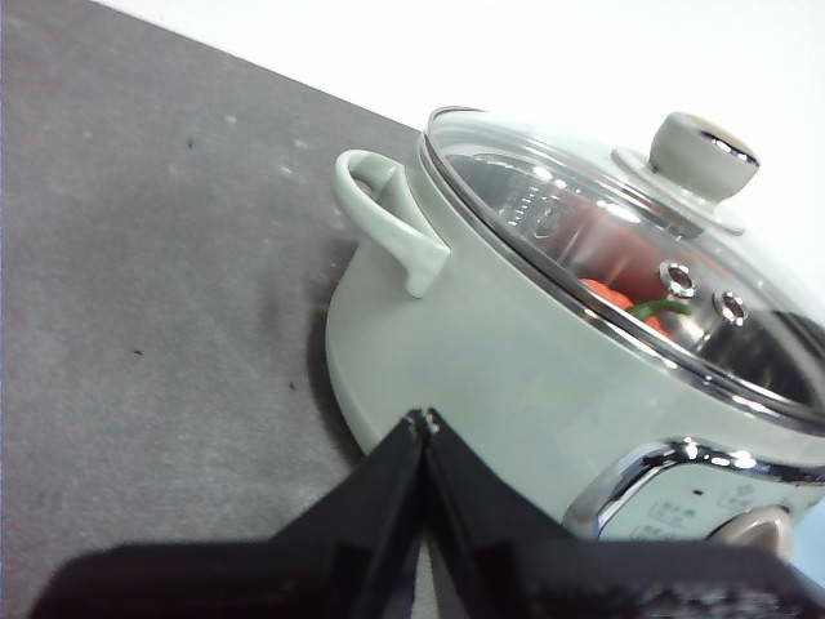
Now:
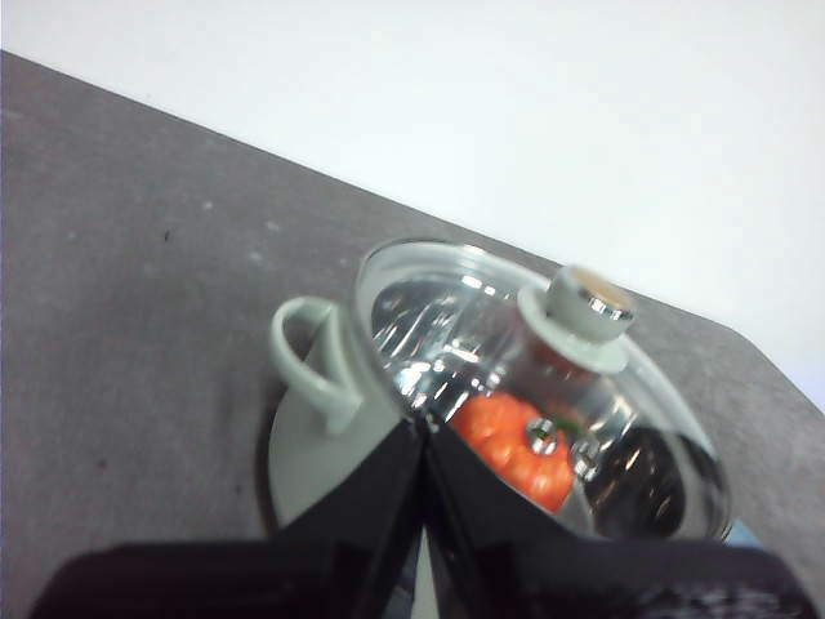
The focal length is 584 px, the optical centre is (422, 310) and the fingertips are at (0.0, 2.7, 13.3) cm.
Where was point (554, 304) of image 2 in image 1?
[664, 156]
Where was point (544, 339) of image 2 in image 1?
[655, 193]
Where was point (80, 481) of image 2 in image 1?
[114, 368]
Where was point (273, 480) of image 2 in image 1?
[336, 367]
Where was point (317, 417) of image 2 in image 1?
[397, 271]
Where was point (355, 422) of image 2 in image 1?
[441, 278]
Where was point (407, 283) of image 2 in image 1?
[472, 161]
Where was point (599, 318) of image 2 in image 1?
[722, 162]
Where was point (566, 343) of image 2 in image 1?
[681, 196]
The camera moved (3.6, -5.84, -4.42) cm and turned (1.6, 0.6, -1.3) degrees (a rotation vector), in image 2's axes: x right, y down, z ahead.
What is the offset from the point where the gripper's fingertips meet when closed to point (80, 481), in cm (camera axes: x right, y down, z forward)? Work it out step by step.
Match in image 1: (114, 368)
Lens distortion: small
Without the rotation = (114, 368) rotated by (-1.6, -0.6, 1.3) degrees = (104, 378)
Disparity in y = 378 - 481 = -103 px
Pixels from centre = 378 - 310 = 68 px
Depth = (focal length * move down - pixels from centre * move ahead) / disparity = (584 * (-5.84) - 68 * (-4.42)) / (-103) = (-3410.56 - (-300.56)) / (-103) = -3110 / (-103) = 30.2 cm
Right of the camera ~ -17.5 cm
Down from the camera ~ 8.8 cm
Offset = (right, down, depth) - fingertips = (-17.5, 8.8, 30.2) - (0.0, 2.7, 13.3) = (-17.5, 6.1, 16.9) cm
If I closed now, would that point be between the fingertips? no
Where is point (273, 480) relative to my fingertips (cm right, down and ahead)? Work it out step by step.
Match in image 1: (336, 367)
Lens distortion: small
Without the rotation = (336, 367) rotated by (-1.6, -0.6, 1.3) degrees = (328, 382)
Disparity in y = 382 - 480 = -98 px
Pixels from centre = 382 - 310 = 72 px
Depth = (focal length * move down - pixels from centre * move ahead) / disparity = (584 * (-5.84) - 72 * (-4.42)) / (-98) = (-3410.56 - (-318.24)) / (-98) = -3092.32 / (-98) = 31.6 cm
Right of the camera = (x - centre x) * depth / focal length = (273 - 422) * 31.6 / 584 = -8.1 cm
Down from the camera = (y - centre y) * depth / focal length = (480 - 310) * 31.6 / 584 = 9.2 cm
Offset = (right, down, depth) - fingertips = (-8.1, 9.2, 31.6) - (0.0, 2.7, 13.3) = (-8.1, 6.5, 18.3) cm
If I closed now, would that point be between the fingertips? no
